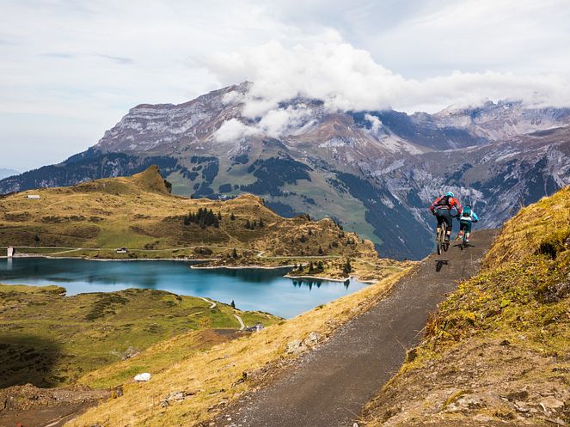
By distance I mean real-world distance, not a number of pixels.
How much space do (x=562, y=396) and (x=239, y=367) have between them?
19.4 m

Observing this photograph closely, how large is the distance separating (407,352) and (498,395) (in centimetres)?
770

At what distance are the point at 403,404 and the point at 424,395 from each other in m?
0.71

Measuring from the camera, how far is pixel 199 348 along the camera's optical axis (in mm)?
71628

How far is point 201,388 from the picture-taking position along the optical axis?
980 inches

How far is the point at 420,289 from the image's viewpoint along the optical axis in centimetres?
3080

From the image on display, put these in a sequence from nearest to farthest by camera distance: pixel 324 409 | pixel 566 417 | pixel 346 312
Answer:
pixel 566 417 → pixel 324 409 → pixel 346 312

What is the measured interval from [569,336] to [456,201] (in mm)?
17659

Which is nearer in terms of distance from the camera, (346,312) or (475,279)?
(475,279)

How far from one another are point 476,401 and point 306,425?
6.64 metres

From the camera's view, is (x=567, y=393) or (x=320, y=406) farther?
(x=320, y=406)

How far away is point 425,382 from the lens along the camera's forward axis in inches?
612

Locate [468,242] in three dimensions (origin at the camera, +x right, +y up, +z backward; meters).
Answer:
(17.90, -2.85, -43.84)

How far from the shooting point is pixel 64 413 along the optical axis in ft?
148

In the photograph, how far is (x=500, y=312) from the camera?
18.0 metres

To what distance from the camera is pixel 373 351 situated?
72.3ft

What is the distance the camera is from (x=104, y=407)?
1449 inches

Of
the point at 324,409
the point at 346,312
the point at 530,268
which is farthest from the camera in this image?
the point at 346,312

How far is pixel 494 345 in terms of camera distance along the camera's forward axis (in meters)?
15.8

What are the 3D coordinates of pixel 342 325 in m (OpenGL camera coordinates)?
(3.43, -6.66, -26.96)

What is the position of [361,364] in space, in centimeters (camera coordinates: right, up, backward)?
(351, -694, -2075)

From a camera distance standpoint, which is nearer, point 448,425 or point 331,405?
point 448,425

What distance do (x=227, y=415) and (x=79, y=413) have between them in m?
31.0
